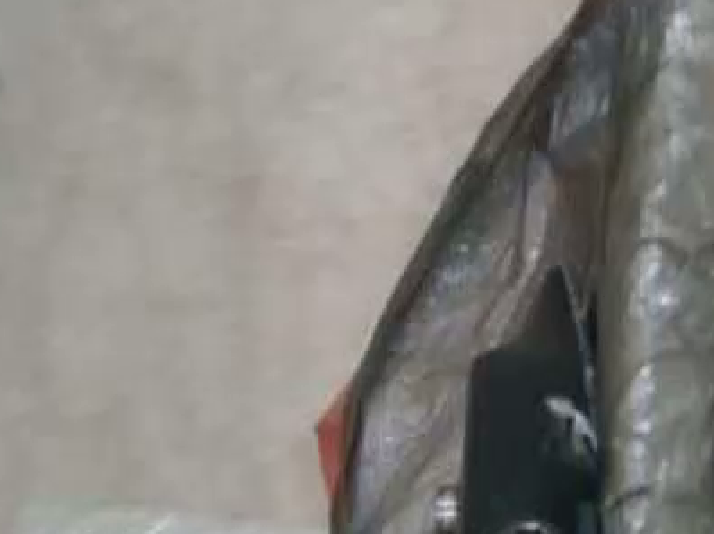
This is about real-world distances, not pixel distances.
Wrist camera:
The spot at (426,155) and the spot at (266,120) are 101 millimetres apart.
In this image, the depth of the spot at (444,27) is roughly 599 millimetres.
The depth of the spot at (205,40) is 599 millimetres.
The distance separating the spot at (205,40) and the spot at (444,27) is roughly 157 millimetres.
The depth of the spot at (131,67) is 589 millimetres.
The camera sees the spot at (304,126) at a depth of 567 millimetres.
